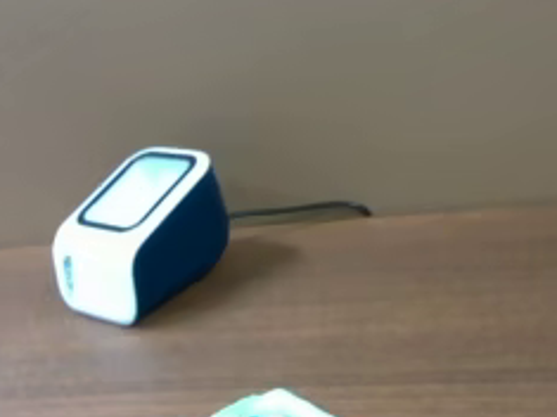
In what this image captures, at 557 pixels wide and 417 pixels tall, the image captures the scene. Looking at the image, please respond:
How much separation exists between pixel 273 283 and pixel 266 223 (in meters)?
0.11

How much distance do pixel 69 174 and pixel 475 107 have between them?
35.5 centimetres

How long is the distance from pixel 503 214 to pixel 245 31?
0.24m

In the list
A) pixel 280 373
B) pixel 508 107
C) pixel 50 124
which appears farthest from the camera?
pixel 50 124

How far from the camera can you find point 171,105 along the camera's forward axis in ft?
2.13

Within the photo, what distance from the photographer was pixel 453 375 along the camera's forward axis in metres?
0.42

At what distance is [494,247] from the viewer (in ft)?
1.79

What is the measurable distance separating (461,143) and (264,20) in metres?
0.18

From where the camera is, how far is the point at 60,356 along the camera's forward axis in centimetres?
54.0

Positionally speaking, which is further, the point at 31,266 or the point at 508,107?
the point at 31,266

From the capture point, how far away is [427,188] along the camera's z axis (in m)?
0.62

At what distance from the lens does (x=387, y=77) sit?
58.6 cm

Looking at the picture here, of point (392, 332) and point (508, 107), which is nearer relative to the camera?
point (392, 332)

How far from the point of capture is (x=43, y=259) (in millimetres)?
705

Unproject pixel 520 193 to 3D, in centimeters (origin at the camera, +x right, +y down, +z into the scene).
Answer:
(19.5, -1.3, 59.8)

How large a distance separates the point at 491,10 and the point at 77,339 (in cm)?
37.4

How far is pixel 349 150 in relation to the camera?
24.53 inches

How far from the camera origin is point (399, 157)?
61.4cm

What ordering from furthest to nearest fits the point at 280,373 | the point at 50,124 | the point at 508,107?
1. the point at 50,124
2. the point at 508,107
3. the point at 280,373

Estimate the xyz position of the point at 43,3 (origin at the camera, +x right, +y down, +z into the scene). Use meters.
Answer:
(-0.178, -0.159, 0.638)

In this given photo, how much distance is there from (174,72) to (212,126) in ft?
0.17

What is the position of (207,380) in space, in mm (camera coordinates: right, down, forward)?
(-40, 103, 471)
